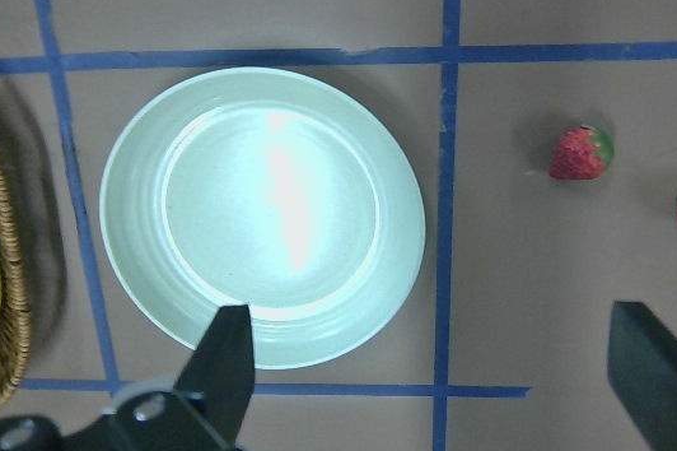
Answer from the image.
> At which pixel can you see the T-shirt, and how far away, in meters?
I can't spot any T-shirt.
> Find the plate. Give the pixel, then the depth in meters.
column 264, row 213, 0.37 m
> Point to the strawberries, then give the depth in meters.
column 582, row 153, 0.33 m
